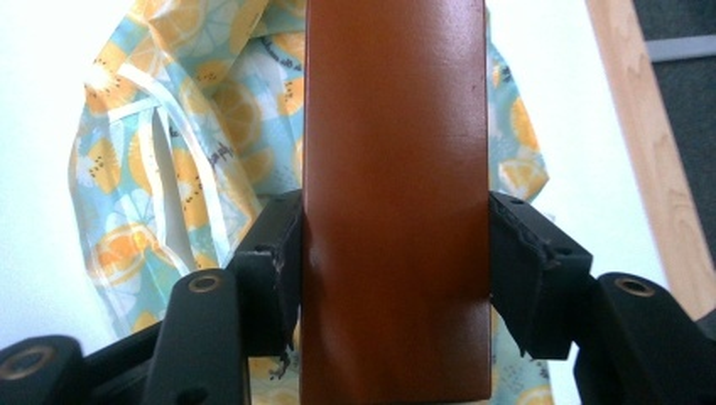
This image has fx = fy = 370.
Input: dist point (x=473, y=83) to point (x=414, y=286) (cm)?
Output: Estimated: 4.8cm.
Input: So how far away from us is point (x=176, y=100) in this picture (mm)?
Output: Roughly 197mm.
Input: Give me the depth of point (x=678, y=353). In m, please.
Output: About 0.050m.
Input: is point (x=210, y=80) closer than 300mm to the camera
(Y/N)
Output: Y
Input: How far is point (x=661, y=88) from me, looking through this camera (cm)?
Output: Looks like 117.3cm.
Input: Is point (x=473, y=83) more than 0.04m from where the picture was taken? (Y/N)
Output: Y
